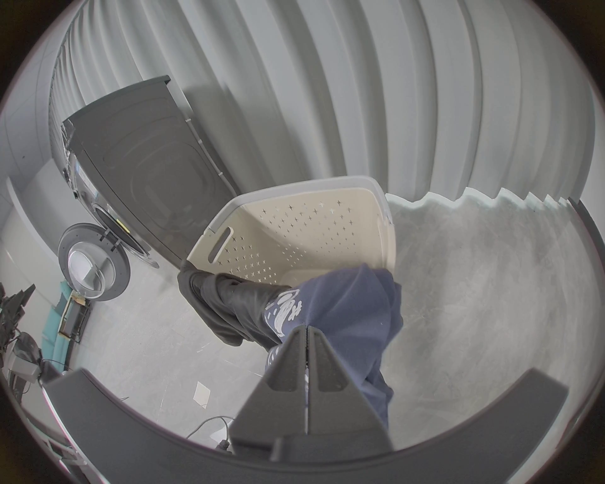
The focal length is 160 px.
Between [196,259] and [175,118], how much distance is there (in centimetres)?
51.8

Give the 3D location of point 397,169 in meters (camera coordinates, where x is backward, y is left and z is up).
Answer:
(-0.595, -0.394, 0.302)

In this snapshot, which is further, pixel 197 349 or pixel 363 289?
pixel 197 349

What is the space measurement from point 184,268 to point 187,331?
0.574 m

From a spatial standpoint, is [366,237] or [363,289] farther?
[366,237]

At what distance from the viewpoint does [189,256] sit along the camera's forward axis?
310 millimetres

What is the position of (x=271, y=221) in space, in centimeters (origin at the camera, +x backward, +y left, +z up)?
(-46.2, 9.1, 5.8)

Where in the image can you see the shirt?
(353, 302)

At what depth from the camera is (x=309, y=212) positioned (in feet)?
1.331

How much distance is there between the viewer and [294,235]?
0.485 m

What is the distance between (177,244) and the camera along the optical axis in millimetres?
450

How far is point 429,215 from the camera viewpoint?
1.985 ft

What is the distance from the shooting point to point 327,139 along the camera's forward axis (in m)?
0.565

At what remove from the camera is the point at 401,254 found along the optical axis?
1.781ft

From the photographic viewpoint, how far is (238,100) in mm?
476

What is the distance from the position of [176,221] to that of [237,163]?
0.407 m

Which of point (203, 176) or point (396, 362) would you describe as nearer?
point (396, 362)

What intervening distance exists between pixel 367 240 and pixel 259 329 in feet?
1.030
